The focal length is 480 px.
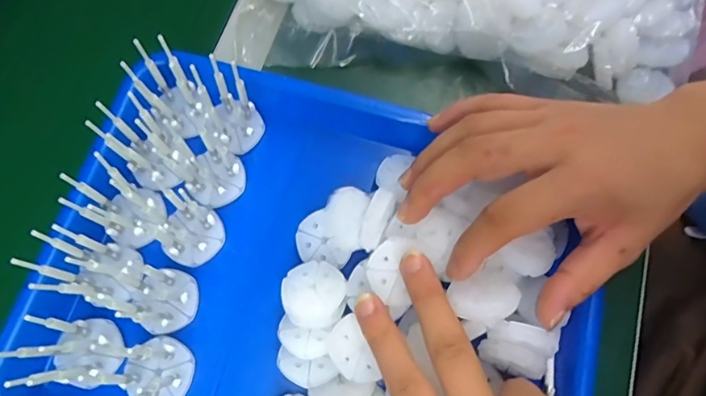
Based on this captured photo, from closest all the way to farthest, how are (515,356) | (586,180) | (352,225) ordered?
(586,180) → (515,356) → (352,225)

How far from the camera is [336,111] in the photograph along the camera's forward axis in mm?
327

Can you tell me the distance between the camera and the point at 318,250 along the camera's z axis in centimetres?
30.4

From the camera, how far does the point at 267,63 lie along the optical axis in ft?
1.181

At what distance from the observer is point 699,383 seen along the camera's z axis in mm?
336

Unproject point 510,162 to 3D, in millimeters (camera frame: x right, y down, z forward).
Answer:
(82, -19, 251)

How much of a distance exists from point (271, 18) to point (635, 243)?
0.286 metres

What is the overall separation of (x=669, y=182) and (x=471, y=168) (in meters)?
0.101

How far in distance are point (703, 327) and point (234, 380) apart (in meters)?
0.348

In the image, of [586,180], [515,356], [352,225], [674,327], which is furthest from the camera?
[674,327]

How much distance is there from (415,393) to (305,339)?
79 mm

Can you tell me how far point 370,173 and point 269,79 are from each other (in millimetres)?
96

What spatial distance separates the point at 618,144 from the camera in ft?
0.837

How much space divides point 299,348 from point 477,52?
240 millimetres

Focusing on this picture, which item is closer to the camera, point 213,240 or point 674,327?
point 213,240

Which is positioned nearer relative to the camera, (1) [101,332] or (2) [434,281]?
(2) [434,281]

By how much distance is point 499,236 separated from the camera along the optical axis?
245 millimetres

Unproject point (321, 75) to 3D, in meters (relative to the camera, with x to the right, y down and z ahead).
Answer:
(-0.024, -0.092, 0.362)

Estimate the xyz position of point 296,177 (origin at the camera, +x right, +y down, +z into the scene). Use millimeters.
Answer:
(-41, -14, 344)

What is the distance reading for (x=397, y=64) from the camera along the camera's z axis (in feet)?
1.186

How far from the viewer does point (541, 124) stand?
0.854 feet

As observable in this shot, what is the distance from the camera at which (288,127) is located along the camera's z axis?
33.4 cm

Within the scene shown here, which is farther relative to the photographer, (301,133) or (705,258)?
(705,258)
